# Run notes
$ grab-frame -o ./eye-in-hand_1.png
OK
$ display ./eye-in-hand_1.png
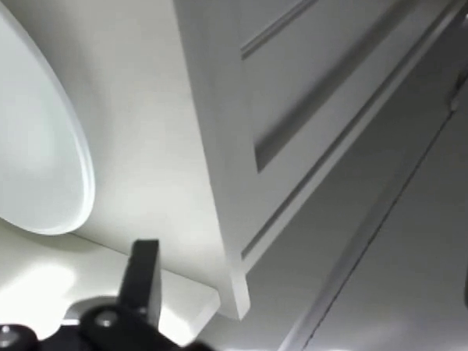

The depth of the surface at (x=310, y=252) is 0.639 m.
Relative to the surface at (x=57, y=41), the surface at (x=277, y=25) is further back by 0.069 m.
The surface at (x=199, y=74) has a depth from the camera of 0.239 m.
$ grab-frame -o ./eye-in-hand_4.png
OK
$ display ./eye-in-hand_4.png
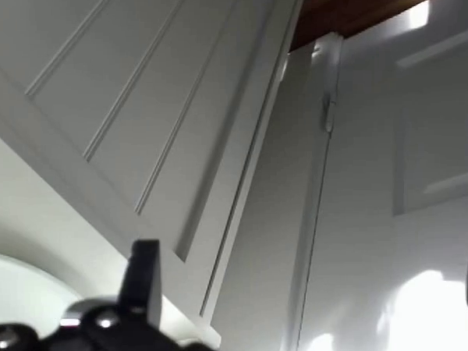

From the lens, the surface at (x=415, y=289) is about 0.704 m away.
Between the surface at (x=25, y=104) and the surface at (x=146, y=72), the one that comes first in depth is the surface at (x=25, y=104).
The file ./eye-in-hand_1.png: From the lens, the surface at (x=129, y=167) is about 0.285 m away.
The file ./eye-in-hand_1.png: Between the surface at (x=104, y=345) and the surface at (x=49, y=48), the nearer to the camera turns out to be the surface at (x=104, y=345).
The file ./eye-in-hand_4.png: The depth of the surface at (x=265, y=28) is 0.894 m.
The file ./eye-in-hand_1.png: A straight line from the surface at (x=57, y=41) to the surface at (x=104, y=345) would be 0.183 m long.
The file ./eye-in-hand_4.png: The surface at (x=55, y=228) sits 0.422 m from the camera.
